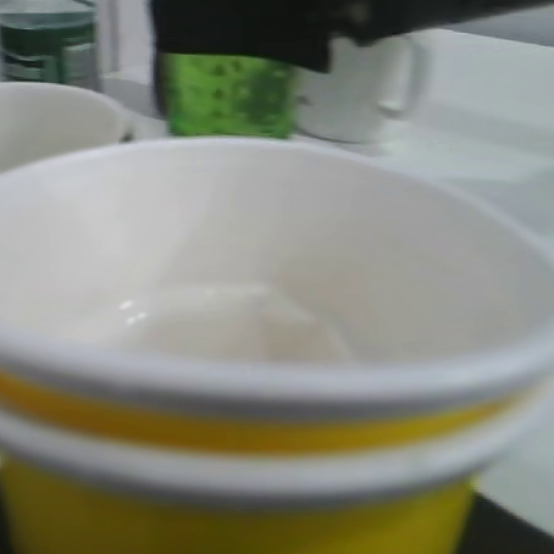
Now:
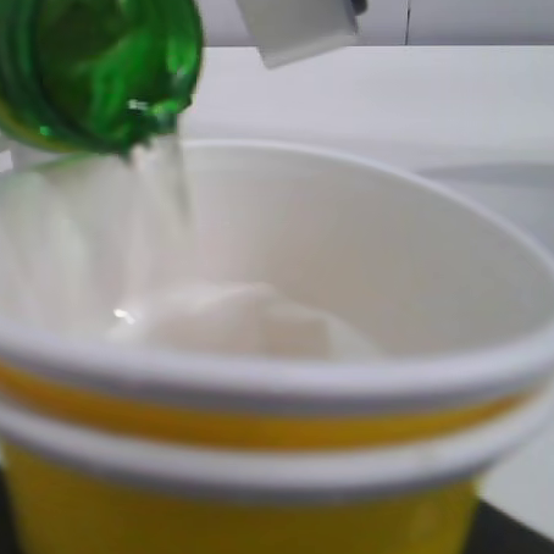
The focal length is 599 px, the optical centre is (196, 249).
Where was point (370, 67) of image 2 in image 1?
out of view
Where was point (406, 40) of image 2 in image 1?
out of view
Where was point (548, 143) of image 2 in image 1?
out of view
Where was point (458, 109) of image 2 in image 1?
out of view
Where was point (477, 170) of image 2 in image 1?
out of view
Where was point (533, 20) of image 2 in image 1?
out of view
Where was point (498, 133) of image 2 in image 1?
out of view
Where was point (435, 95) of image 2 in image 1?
out of view
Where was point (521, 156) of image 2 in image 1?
out of view
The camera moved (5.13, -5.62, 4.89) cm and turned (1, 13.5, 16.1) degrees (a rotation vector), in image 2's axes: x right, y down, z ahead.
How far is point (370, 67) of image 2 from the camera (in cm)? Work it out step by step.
Match in image 1: out of view, so can't triangulate
Estimated depth ≈ 56.7 cm
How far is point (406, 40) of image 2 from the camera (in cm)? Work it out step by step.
Match in image 1: out of view, so can't triangulate
Estimated depth ≈ 65.3 cm
